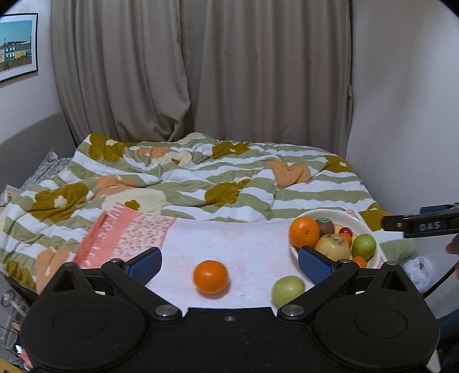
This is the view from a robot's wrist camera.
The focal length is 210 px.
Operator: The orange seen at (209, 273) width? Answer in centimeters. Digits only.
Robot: 5.6
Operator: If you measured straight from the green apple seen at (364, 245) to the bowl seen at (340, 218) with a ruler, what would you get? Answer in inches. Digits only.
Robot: 4.4
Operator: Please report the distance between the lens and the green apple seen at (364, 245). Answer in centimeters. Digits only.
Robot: 34.7
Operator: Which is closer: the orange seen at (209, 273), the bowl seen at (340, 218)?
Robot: orange
